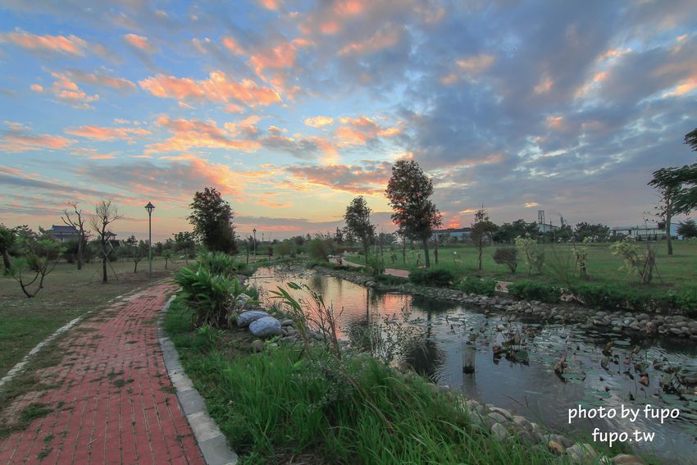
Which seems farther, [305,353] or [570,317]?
[570,317]

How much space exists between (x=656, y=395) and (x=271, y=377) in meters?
5.17

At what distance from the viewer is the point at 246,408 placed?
284 cm

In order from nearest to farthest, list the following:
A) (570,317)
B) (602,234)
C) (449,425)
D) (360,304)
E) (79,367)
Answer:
(449,425) < (79,367) < (570,317) < (360,304) < (602,234)

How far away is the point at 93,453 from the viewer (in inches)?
97.1

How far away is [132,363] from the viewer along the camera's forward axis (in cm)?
446

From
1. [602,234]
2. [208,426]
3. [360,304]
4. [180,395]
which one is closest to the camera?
[208,426]

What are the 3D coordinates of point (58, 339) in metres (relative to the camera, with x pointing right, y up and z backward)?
(-4.88, -1.79, -5.64)

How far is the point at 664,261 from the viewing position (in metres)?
16.5

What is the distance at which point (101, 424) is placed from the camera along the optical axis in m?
2.88

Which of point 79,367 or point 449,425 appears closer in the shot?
point 449,425

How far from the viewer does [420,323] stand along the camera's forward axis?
912 cm

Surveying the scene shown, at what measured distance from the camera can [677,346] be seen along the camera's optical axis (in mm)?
6594

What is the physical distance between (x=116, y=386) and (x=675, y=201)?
1318 cm

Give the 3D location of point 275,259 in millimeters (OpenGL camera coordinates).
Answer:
(-8336, -3108, -38469)

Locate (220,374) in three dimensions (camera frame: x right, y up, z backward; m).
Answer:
(-1.44, -1.61, -3.79)

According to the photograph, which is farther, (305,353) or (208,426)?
(305,353)

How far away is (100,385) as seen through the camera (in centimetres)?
374

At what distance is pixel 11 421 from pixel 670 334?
35.6 feet

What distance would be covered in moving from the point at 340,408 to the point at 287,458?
0.50m

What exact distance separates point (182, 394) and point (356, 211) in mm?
24745

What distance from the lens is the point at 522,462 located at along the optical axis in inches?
73.0

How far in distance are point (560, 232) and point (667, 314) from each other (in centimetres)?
1787
